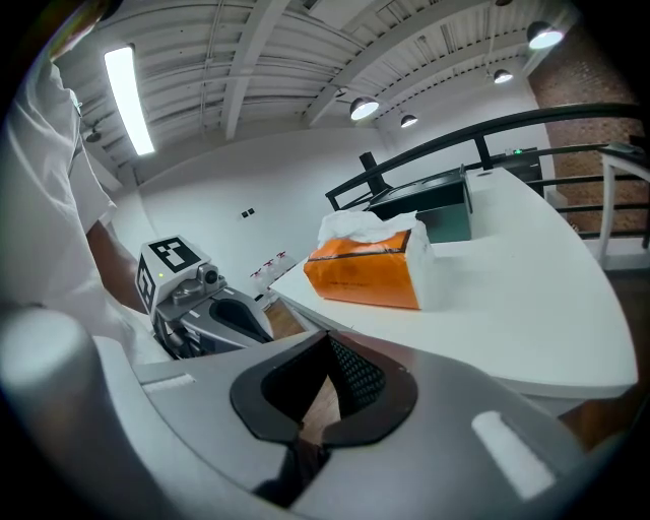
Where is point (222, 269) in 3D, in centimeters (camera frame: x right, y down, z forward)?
(-154.7, 18.2, 203.9)

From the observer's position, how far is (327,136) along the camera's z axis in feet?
9.684

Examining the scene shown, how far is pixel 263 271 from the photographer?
2335 millimetres

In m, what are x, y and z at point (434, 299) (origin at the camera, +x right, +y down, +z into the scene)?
(0.114, 0.044, 0.140)

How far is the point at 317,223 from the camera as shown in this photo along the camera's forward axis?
282.9 centimetres

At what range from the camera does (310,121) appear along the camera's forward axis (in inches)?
105.36

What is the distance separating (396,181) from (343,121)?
83.25 inches

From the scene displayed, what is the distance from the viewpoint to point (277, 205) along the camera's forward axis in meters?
2.454

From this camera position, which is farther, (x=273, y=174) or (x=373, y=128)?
(x=373, y=128)

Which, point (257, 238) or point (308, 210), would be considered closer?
point (257, 238)

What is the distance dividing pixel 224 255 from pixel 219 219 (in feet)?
1.786

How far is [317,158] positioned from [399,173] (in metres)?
2.319

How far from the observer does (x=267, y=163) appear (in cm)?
234.3

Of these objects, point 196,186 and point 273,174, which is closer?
point 196,186

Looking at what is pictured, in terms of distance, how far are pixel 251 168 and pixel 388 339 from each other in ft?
9.603

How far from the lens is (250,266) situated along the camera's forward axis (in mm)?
2257

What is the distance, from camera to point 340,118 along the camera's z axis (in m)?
3.138

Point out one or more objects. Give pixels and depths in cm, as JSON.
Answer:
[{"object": "open dark green box", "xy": [432, 204], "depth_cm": 28.7}, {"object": "orange tissue pack", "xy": [371, 267], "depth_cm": 14.7}]
